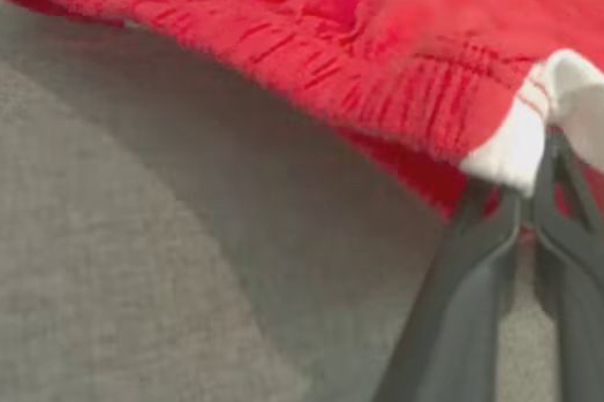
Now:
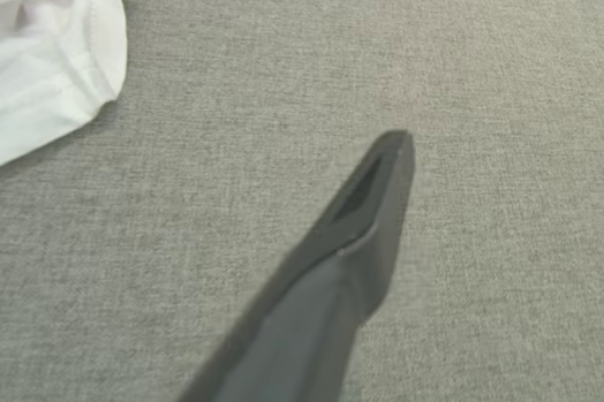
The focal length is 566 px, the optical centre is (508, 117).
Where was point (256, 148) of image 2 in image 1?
out of view
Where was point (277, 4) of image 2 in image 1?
out of view
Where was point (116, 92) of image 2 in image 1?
out of view
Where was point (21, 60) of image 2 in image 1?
out of view
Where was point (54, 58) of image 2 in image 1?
out of view
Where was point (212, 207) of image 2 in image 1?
out of view
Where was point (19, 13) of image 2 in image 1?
out of view
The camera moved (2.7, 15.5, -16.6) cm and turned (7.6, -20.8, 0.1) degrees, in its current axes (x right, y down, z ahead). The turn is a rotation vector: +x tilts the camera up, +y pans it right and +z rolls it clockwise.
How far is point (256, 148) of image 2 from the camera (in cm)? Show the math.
In image 1: out of view, so can't triangulate
Depth by eye ≈ 19.1 cm
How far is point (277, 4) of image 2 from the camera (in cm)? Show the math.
In image 1: out of view, so can't triangulate
Depth by eye ≈ 24.6 cm
